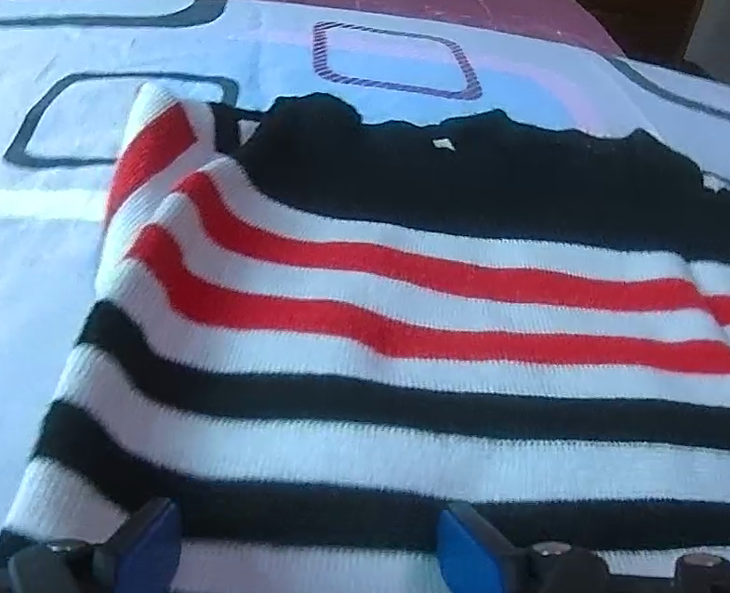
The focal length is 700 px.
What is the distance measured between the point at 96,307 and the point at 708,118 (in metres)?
0.473

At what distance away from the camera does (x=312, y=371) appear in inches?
7.59

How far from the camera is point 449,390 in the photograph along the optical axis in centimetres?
19.6

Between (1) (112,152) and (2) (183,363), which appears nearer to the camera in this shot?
(2) (183,363)

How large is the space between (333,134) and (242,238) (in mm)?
96

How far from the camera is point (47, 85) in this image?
33.6 centimetres

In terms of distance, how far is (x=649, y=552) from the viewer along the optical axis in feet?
0.547

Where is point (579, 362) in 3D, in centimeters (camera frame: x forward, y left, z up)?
(21.4, -6.9, -2.0)

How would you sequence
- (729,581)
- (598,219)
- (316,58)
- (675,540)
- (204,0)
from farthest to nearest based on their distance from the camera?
1. (204,0)
2. (316,58)
3. (598,219)
4. (675,540)
5. (729,581)

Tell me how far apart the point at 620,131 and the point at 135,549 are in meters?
0.391

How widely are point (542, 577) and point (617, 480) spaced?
96 millimetres

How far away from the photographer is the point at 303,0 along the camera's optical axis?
4.015 feet

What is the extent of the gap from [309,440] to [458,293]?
84 millimetres

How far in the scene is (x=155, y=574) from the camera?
115 mm

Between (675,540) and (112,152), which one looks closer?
(675,540)

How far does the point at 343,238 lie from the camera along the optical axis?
0.813 ft

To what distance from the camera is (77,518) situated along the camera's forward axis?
0.135m

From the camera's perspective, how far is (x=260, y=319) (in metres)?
0.206

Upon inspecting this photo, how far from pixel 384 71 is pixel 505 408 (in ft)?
0.905

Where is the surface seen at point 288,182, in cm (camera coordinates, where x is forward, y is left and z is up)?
(27.0, 3.0, 4.5)

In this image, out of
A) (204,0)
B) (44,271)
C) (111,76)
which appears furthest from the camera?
(204,0)

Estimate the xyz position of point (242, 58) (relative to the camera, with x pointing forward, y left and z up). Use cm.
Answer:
(39.2, 7.1, 14.4)

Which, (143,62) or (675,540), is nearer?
(675,540)
